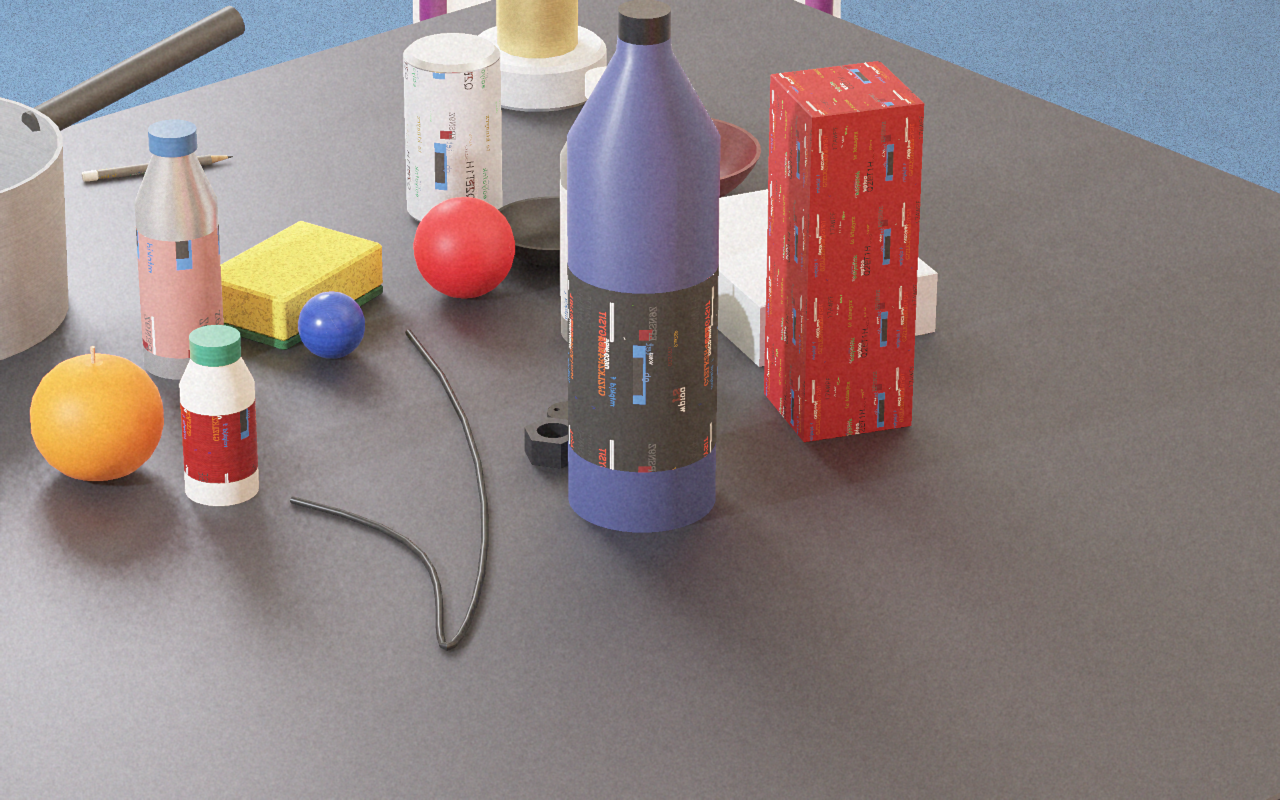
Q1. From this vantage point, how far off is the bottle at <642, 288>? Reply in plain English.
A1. 2.23 m.

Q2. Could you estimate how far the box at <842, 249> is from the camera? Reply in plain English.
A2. Somewhere near 2.36 m.

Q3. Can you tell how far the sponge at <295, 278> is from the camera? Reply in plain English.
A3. Looks like 2.53 m.

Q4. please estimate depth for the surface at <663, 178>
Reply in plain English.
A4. Depth: 2.21 m.

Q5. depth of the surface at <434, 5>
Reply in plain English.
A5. 3.85 m, roughly.

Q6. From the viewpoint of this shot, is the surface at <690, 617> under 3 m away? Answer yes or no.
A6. yes

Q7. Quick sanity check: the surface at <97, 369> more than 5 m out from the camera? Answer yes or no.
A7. no

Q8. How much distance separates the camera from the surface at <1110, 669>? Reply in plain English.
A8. I'd estimate 2.17 m.

